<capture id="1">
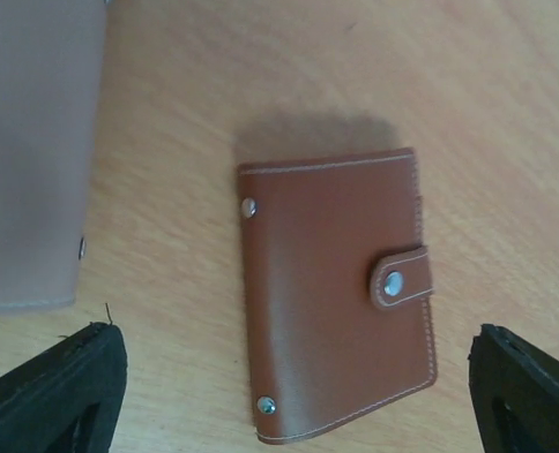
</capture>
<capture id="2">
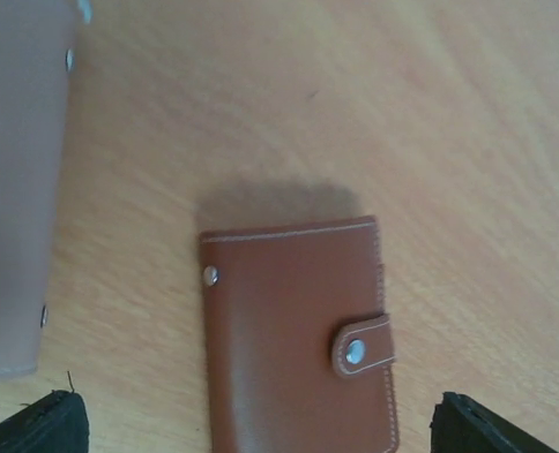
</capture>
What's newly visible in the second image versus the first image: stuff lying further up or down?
Up
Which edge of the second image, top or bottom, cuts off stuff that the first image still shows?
Bottom
